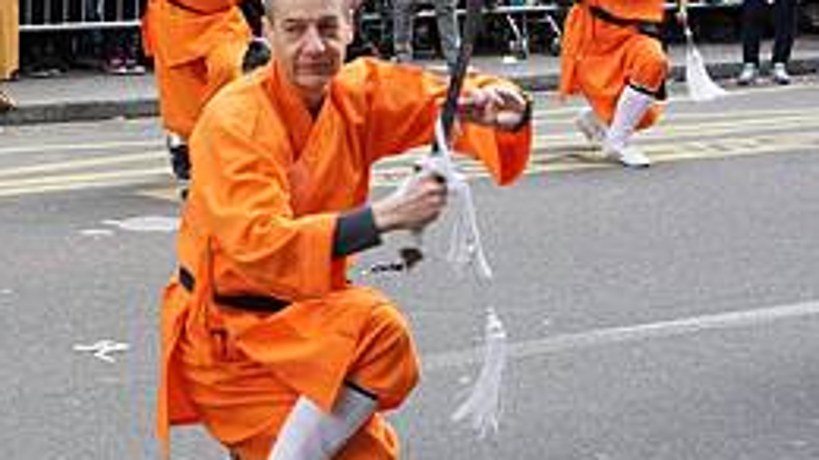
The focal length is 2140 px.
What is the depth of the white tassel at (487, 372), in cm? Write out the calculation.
Edge pixels: (503, 322), (470, 428)
Physical size ≈ 24.0 cm
Size in the image = √((503 − 470)² + (428 − 322)²) = 111 px
Distance from the camera = focal length × physical size / size in the image = 2140 × 24.0 / 111 = 462.7 cm
